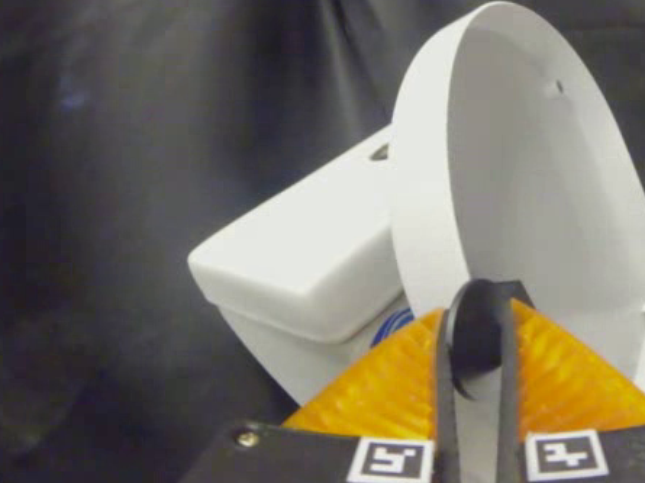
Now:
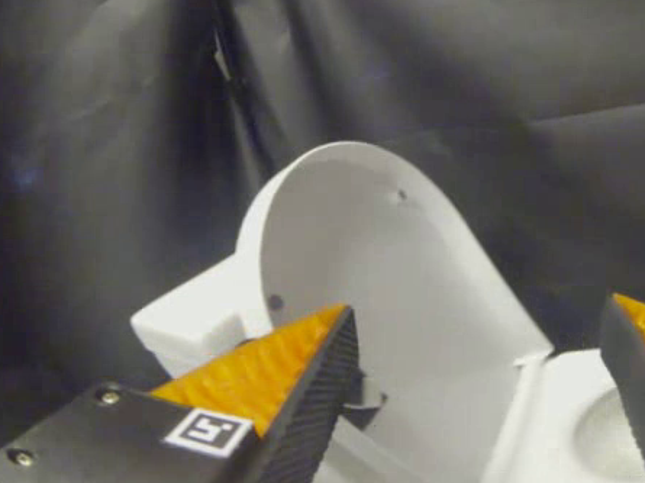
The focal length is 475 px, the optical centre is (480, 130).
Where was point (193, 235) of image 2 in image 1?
[267, 145]
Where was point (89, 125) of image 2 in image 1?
[146, 8]
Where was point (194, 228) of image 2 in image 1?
[268, 137]
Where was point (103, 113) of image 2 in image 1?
out of view
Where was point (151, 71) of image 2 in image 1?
out of view
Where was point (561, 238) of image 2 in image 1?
out of view
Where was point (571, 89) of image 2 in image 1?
out of view
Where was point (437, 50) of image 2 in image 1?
out of view
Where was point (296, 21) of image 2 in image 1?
out of view
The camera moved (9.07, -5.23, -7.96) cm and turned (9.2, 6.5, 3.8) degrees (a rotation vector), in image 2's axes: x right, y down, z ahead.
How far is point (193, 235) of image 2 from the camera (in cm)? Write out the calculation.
Match in image 1: (267, 145)
Lens distortion: too large to triangulate
Depth ≈ 55.7 cm
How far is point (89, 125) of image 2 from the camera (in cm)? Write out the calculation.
Match in image 1: (146, 8)
Lens distortion: too large to triangulate
Depth ≈ 44.3 cm
